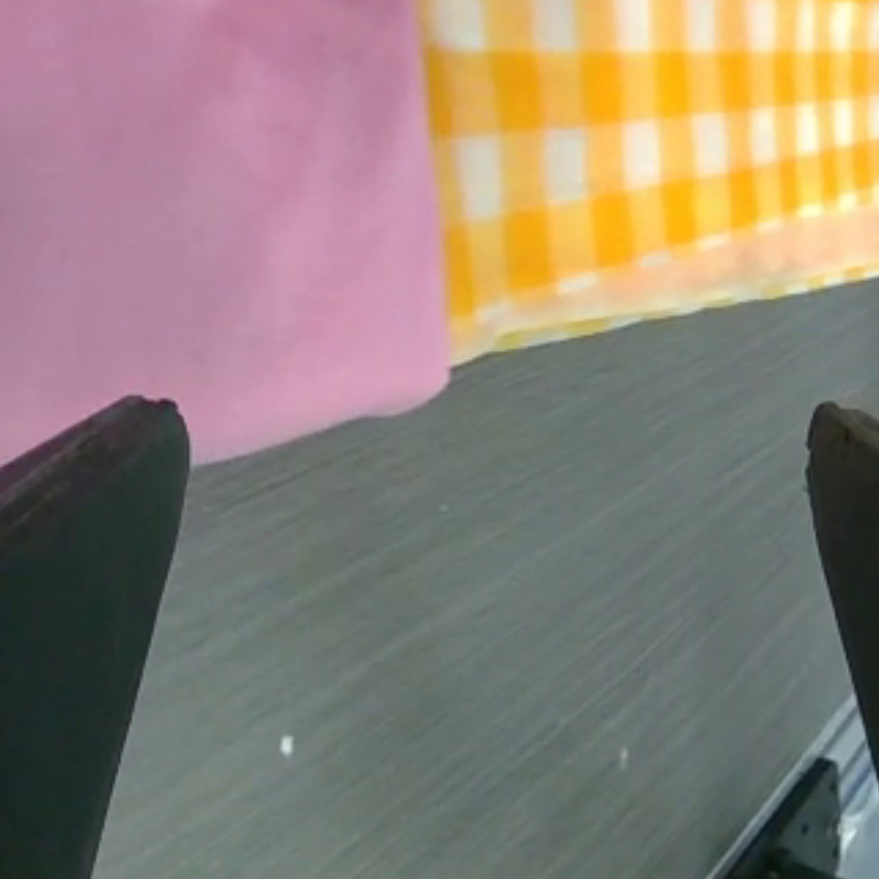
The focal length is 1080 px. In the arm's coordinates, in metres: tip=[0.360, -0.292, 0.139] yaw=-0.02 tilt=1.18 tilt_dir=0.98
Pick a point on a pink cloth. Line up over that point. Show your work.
Pink cloth: at (31, 89)
Going straight down, the gripper lands at: (71, 390)
Error right in the image ≈ -0.011 m
Error up in the image ≈ 0.057 m
Image right, in the arm's axes = (cos(yaw), sin(yaw)) = (cos(-0.02), sin(-0.02)) = (1.000, -0.020)
Image up, in the arm's axes = (-sin(yaw), cos(yaw)) = (0.020, 1.000)
Move = error right · image right + error up · image up = -0.011 · (1.000, -0.020) + 0.057 · (0.020, 1.000) = (-0.010, 0.057) m
New position = tip + move = (0.360, -0.292) + (-0.010, 0.057) = (0.350, -0.235) m
Length of the move = √((-0.010)² + 0.057²) = 0.058 m
Lined up to begin with (within 0.02 m)? 0.058 ≥ 0.02, so no
